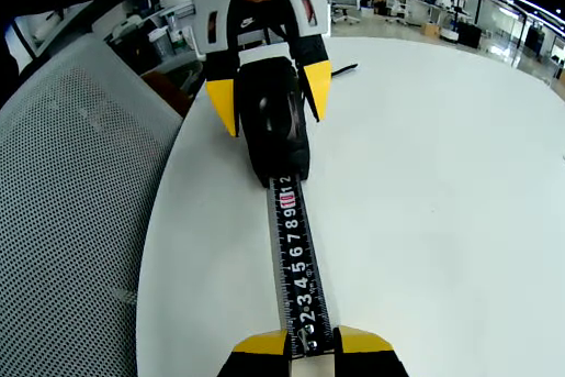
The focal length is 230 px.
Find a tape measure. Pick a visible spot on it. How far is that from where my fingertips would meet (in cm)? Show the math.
Where the fingertips would meet: at (312, 328), depth ≈ 12.5 cm
Tape measure: at (305, 315), depth ≈ 11.8 cm
Forward = object depth - fingertip depth = 11.8 - 12.5 = -0.7 cm
Right of the fingertips ≈ -0.4 cm
Down from the fingertips ≈ -1.1 cm
Straight-line distance = √(forward² + right² + down²) = √((-0.7)² + (-0.4)² + (-1.1)²) = 1.4 cm
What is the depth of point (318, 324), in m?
0.115
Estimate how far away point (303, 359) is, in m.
0.116
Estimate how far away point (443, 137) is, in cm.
20.6
